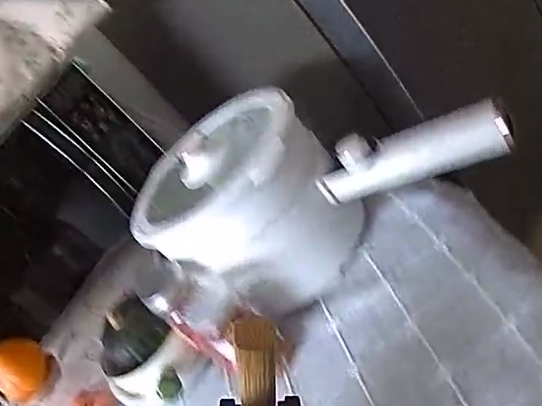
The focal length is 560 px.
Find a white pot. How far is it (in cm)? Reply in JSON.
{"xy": [232, 200], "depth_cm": 53.9}
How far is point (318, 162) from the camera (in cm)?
59.2
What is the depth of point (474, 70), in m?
0.720
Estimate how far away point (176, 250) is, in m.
0.585
